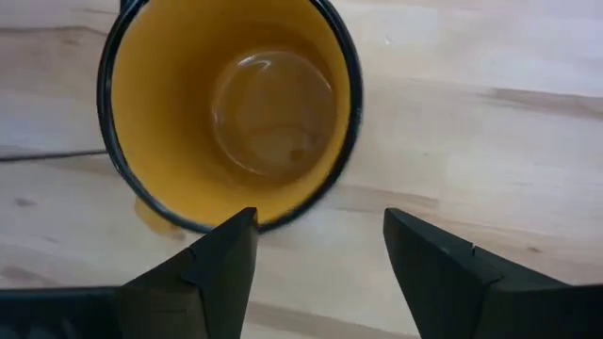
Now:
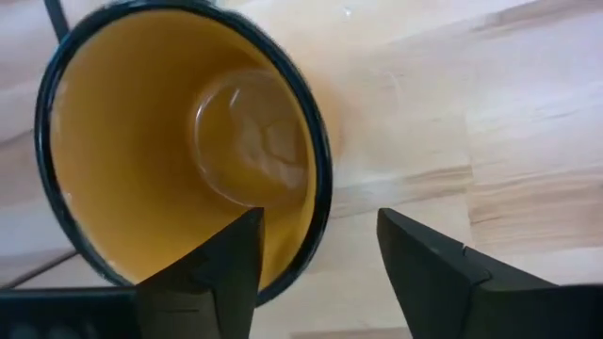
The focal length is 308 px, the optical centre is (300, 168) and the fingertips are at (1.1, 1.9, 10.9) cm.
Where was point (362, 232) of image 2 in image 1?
[333, 225]
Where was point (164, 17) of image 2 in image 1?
out of view
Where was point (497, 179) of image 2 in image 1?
[456, 218]
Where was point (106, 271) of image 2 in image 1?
[129, 177]
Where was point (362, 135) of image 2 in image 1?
[361, 144]
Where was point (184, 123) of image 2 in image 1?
[219, 74]
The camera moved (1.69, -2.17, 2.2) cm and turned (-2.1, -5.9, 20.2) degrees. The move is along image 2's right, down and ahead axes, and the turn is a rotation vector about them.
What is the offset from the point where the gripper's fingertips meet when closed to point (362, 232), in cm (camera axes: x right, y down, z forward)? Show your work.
Match in image 1: (333, 225)
Lens distortion: small
With the camera's turn undone = (333, 225) rotated by (2.1, 5.9, -20.2) degrees = (381, 194)
Disparity in y = 194 - 232 = -38 px
Pixels from centre = 194 - 168 = 26 px
Depth = (focal length * move down - pixels from centre * move ahead) / disparity = (308 * (-2.17) - 26 * 2.2) / (-38) = (-668.36 - 57.2) / (-38) = -725.56 / (-38) = 19.1 cm
Right of the camera = (x - centre x) * depth / focal length = (362 - 300) * 19.1 / 308 = 3.8 cm
Down from the camera = (y - centre y) * depth / focal length = (232 - 168) * 19.1 / 308 = 4.0 cm
Offset = (right, down, depth) - fingertips = (3.8, 4.0, 19.1) - (1.1, 1.9, 10.9) = (2.7, 2.1, 8.2) cm
Between the fingers? no
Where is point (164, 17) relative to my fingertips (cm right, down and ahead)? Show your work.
Match in image 1: out of view, so can't triangulate
Depth by eye ≈ 9.8 cm
Right of the camera = (x - centre x) * depth / focal length = (164 - 300) * 9.8 / 308 = -4.3 cm
Down from the camera = (y - centre y) * depth / focal length = (17 - 168) * 9.8 / 308 = -4.8 cm
Offset = (right, down, depth) - fingertips = (-4.3, -4.8, 9.8) - (1.1, 1.9, 10.9) = (-5.4, -6.7, -1.1) cm
Between the fingers? no
